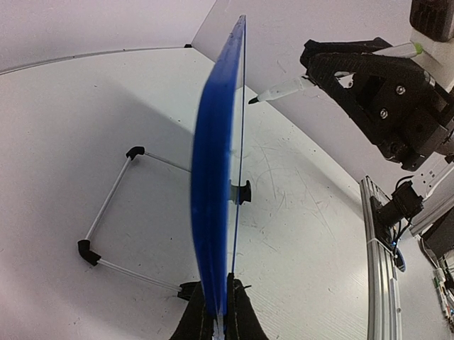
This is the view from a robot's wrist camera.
To reach the white pen at (408, 49), the hand has to go right.
The z-distance from the camera to the white pen at (408, 49) is 12 cm.
In the wrist camera frame, the gripper points at the white pen at (408, 49) by going up.
